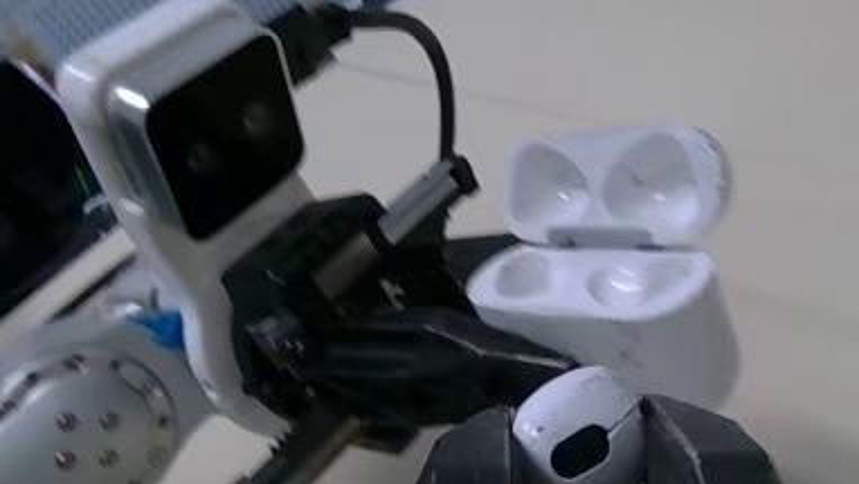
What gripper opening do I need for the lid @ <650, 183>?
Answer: To fit around the lid @ <650, 183>, the fingers should spread 21 millimetres.
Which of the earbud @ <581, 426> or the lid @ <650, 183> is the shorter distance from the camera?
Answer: When the earbud @ <581, 426> and the lid @ <650, 183> are compared by distance to the camera, the closer is the earbud.
